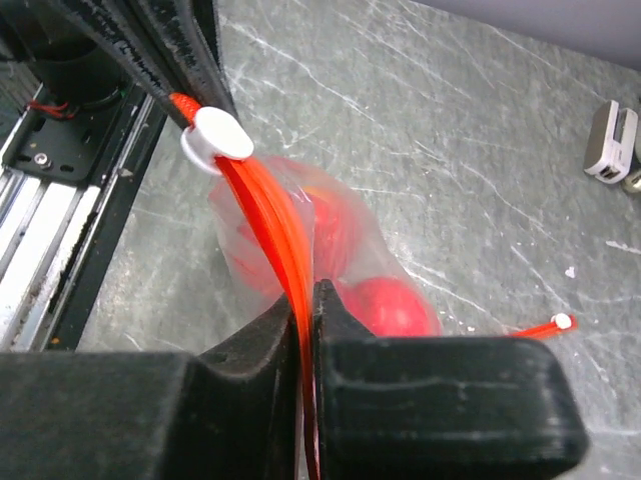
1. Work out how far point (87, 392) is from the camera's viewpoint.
1.2 inches
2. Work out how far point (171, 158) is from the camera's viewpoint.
14.4 inches
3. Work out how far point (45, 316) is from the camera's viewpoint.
11.9 inches
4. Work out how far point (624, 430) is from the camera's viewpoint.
14.1 inches
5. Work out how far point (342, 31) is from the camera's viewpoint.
18.1 inches
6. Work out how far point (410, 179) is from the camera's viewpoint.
16.0 inches
